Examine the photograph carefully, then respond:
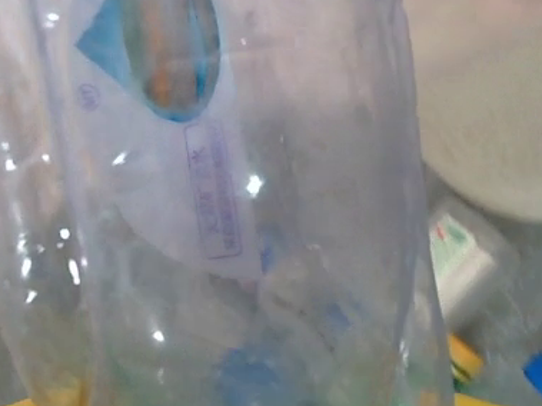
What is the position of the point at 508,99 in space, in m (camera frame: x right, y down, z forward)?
(0.102, -0.045, 0.241)

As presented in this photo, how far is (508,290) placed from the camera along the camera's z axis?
392mm

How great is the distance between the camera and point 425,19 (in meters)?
0.181

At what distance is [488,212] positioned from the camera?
16.55 inches

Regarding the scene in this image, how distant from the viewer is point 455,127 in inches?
10.88

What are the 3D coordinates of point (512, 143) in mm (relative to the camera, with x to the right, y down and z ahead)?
(122, -30, 282)

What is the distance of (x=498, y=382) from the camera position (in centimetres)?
37.3

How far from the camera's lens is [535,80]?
0.226 meters

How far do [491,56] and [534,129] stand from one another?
8.6cm

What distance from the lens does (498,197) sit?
14.55 inches

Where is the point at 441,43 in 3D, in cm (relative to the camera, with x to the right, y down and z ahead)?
(5.7, -5.3, 18.8)

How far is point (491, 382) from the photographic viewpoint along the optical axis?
1.231 ft

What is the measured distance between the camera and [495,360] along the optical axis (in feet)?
1.242
